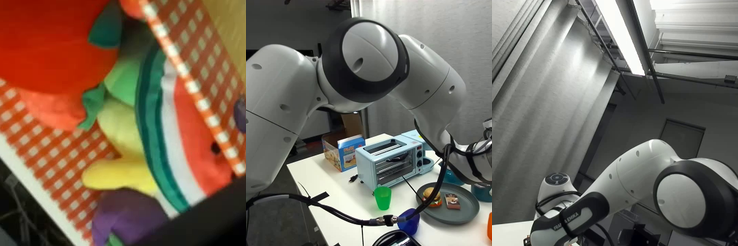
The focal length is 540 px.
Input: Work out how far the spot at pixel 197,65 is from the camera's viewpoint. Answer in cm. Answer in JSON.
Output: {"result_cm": 26.4}
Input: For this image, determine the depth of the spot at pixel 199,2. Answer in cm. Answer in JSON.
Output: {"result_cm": 27.5}
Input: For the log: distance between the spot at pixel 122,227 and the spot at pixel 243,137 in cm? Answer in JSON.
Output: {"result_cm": 13.3}
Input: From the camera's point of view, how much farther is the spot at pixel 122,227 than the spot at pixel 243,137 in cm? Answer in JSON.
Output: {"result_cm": 9.8}
